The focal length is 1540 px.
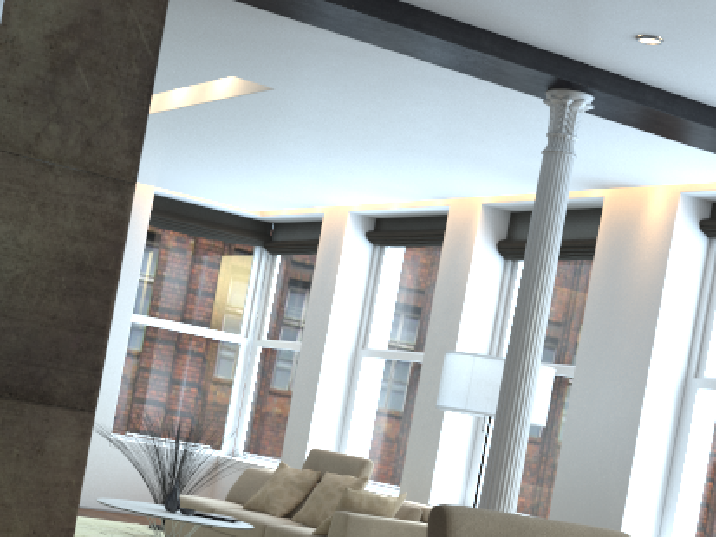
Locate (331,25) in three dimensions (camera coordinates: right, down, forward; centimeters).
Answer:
(-12, -109, 703)

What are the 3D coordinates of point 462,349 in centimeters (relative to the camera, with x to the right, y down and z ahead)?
(78, 62, 1187)

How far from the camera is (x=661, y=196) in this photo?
10378mm

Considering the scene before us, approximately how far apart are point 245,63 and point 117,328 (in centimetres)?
591

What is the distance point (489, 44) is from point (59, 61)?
1964 mm

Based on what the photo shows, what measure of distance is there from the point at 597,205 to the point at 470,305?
1.31m

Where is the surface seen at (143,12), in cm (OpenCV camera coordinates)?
(-93, -110, 666)

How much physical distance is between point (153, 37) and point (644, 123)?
8.79 ft

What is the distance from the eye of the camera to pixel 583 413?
10536 mm

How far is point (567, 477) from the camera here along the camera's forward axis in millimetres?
10524

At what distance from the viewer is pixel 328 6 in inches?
265

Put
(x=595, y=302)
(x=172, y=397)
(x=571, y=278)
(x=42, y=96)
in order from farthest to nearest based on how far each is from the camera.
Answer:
1. (x=172, y=397)
2. (x=571, y=278)
3. (x=595, y=302)
4. (x=42, y=96)

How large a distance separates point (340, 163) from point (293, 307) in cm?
369

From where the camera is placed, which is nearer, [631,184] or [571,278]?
[631,184]

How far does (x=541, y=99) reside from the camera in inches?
326

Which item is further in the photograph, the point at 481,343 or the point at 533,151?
the point at 481,343

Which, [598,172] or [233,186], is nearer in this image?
[598,172]

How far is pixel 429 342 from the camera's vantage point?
12138 mm

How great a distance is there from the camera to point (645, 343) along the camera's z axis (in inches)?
401

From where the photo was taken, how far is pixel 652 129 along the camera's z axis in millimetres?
8110

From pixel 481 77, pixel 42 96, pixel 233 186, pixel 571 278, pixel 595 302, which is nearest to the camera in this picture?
pixel 42 96

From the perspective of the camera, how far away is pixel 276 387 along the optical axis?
14.6 metres

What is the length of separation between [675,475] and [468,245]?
264cm
